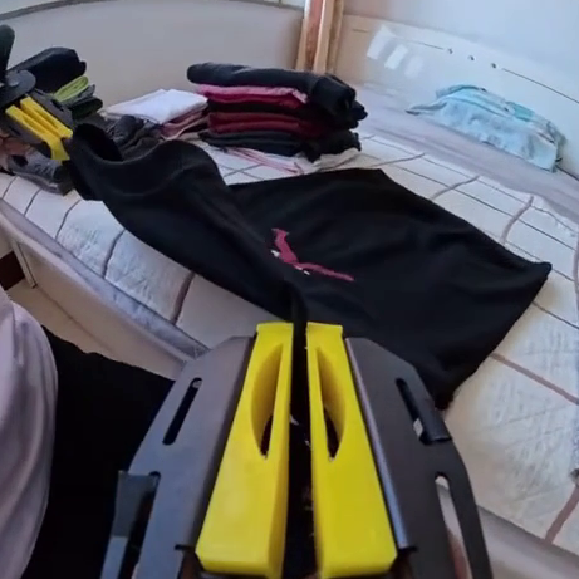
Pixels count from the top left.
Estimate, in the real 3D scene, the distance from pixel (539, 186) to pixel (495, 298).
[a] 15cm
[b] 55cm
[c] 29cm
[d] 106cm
d
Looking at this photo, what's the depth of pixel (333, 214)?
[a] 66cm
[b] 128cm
a
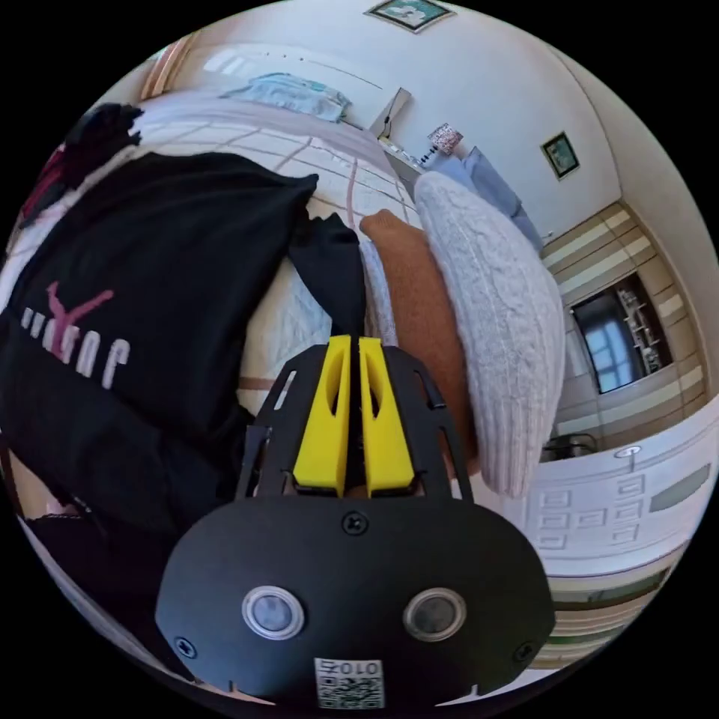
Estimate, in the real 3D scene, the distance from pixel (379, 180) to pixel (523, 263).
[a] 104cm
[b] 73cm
b
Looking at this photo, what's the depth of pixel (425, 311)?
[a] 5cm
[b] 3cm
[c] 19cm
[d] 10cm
c
